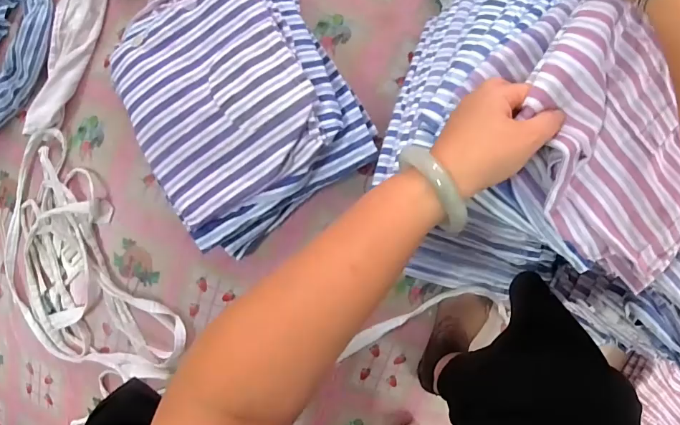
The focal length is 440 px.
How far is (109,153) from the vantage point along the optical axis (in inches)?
24.53

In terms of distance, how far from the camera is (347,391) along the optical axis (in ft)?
2.276

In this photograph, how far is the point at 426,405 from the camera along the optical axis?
0.700m

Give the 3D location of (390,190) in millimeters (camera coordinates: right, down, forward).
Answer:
(32, -14, 279)

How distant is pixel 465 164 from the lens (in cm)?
27.1

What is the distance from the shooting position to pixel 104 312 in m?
0.640

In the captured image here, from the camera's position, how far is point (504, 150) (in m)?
0.275

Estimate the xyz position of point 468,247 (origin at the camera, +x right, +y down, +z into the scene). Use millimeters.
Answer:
(181, 49, 599)

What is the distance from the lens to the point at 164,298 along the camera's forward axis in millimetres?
646

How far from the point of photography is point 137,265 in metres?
0.647

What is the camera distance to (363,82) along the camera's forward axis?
25.61 inches

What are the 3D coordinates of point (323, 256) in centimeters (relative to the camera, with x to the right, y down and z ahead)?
(-1.0, 2.6, 26.5)
